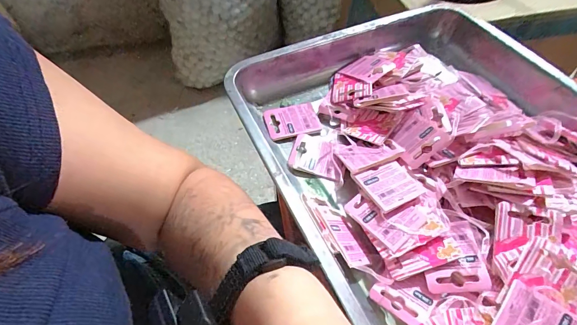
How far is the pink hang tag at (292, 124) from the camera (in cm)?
36.6
